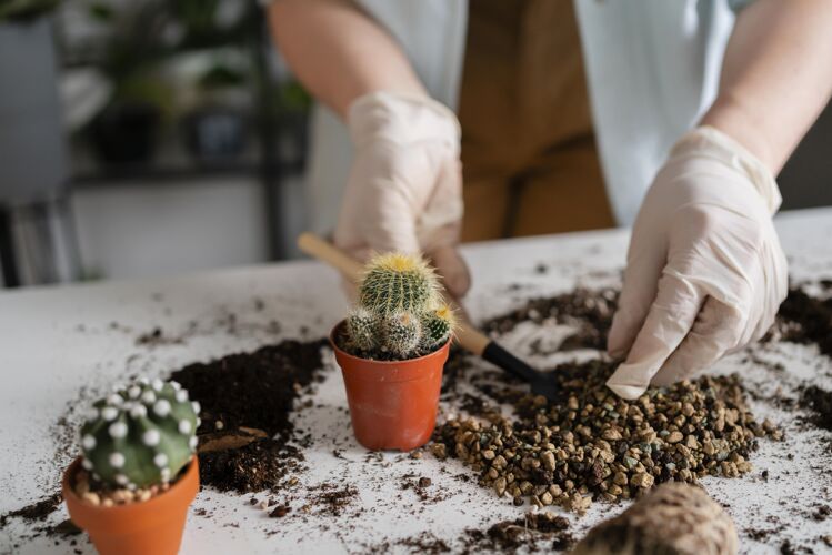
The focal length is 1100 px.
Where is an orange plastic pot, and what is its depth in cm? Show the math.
Position in the image: (392, 397)
Endpoints: (330, 342), (432, 429)
Size in pixels = sqrt((432 - 330)^2 + (429 - 342)^2) = 134 px
Actual size ≈ 7.3 cm
Depth = focal length * actual size / size in pixels = 1100 * 7.3 / 134 = 59.9 cm
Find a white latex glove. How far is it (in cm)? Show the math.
Position in the image: (698, 264)
Endpoints: (633, 397), (738, 144)
Size in pixels = sqrt((738 - 633)^2 + (397 - 144)^2) = 274 px
Actual size ≈ 16.0 cm
Depth = focal length * actual size / size in pixels = 1100 * 16.0 / 274 = 64.2 cm
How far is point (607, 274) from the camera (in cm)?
82.3
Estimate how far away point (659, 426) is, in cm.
61.3
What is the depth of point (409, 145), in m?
0.746
